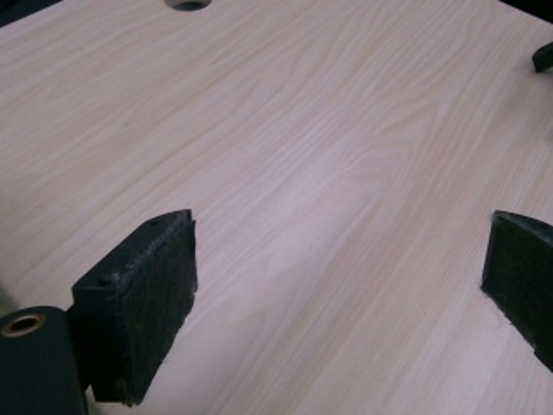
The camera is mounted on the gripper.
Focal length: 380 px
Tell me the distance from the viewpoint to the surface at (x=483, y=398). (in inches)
8.1 in.

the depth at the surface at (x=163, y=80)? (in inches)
13.3 in.

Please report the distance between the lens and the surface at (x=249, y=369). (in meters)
0.215 m.

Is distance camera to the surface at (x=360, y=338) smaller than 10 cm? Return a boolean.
False

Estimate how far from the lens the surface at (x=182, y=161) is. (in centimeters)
29.2 cm.

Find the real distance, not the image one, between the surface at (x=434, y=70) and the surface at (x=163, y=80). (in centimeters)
25.6 cm.

